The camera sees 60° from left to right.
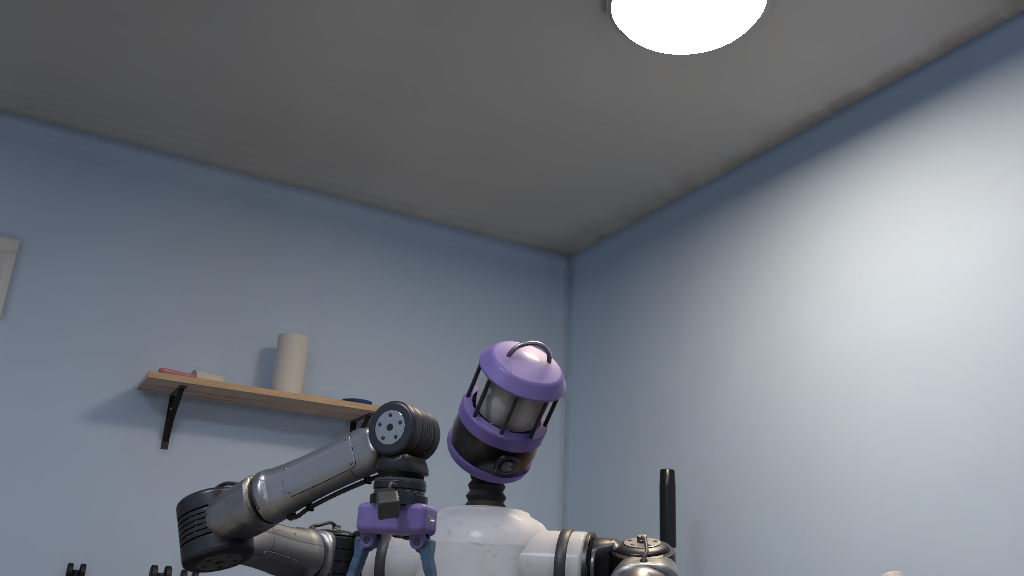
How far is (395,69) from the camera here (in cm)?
271.8

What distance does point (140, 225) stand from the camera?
10.526ft

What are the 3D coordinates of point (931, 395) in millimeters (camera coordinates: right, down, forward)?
(1092, 280, 2322)

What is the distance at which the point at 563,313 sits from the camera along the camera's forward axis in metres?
4.020

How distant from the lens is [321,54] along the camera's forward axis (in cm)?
266.2

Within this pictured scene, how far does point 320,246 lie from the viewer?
352.8 centimetres

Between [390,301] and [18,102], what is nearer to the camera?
[18,102]

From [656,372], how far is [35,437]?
2.144 metres

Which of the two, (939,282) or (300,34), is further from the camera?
(300,34)

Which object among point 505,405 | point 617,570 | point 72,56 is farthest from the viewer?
point 72,56

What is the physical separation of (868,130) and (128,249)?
2506 mm

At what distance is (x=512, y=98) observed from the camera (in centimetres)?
284.2

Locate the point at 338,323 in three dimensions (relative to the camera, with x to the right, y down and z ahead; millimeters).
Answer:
(-677, 138, 3479)

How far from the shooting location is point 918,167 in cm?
250.5

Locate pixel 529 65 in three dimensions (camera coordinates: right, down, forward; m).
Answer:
(0.052, -0.664, 2.662)

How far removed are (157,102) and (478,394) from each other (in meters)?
2.073

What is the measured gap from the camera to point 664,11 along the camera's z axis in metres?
2.263

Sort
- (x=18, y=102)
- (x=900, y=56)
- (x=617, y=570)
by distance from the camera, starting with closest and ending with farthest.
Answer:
(x=617, y=570) < (x=900, y=56) < (x=18, y=102)

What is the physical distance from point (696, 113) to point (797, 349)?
0.814 meters

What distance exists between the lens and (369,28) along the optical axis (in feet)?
8.292

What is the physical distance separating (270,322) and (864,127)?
216.7 centimetres

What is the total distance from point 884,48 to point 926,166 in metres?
0.351

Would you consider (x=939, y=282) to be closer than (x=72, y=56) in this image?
Yes
